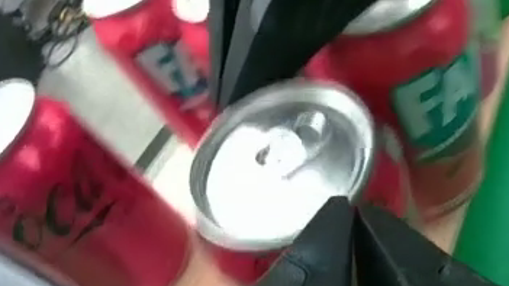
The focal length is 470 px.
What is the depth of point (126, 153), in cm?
176.0
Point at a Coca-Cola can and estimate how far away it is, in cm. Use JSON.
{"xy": [190, 2], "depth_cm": 20.0}
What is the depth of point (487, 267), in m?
0.256
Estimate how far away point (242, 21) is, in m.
0.131
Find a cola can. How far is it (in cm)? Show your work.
Position in the image: (293, 151)
Endpoints: (201, 210), (381, 131)
Size in pixels = sqrt((381 - 201)**2 + (210 - 131)**2) = 197 px
Real size ~ 5.1 cm
Depth = focal length * real size / size in pixels = 470 * 5.1 / 197 = 12.2 cm
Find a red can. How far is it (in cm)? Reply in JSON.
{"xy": [22, 179], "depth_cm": 18.0}
